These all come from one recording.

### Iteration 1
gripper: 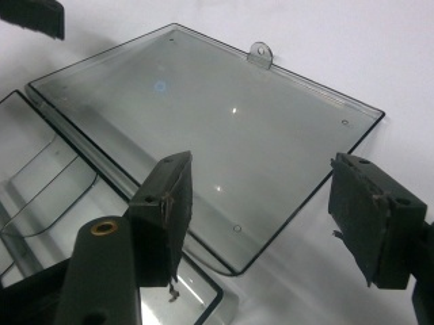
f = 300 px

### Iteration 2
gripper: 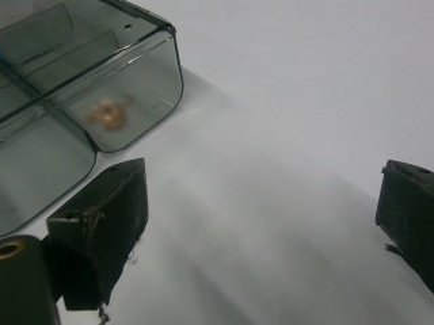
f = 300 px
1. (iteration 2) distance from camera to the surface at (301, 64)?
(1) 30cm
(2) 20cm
2
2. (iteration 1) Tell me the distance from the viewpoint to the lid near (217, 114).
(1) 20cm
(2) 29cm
1
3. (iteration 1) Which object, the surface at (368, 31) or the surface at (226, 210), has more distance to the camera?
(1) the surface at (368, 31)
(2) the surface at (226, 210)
1
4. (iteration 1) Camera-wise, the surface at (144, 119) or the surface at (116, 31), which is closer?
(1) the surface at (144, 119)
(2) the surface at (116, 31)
1
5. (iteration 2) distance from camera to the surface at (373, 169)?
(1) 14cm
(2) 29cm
1
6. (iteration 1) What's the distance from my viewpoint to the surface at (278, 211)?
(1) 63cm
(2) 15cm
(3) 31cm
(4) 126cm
2
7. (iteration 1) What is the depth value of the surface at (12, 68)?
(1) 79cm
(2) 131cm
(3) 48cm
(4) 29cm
4
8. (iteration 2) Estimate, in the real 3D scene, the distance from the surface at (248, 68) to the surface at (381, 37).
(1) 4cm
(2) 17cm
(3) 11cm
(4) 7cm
3
